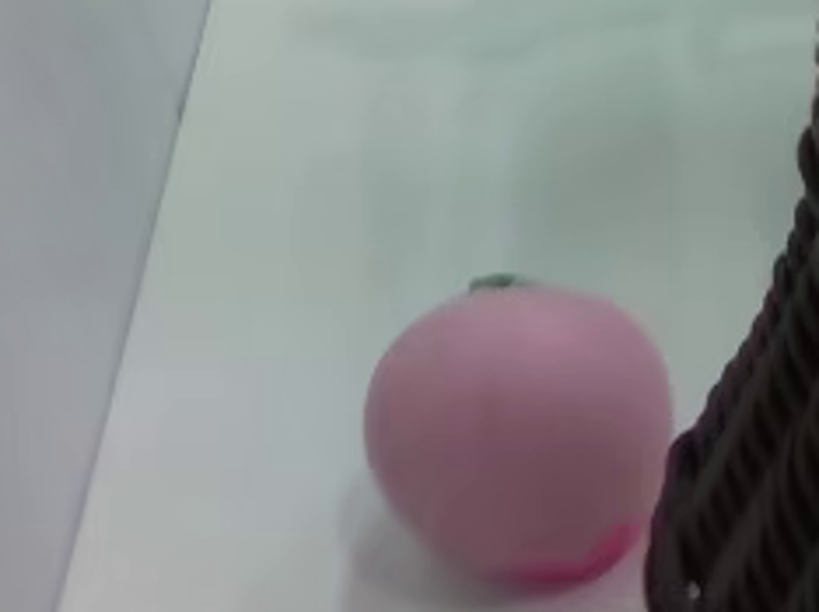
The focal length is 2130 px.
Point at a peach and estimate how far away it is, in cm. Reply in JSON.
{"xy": [516, 442], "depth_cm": 41.7}
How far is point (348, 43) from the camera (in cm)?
63.0
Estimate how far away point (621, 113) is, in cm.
57.6
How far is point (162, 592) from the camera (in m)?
0.462
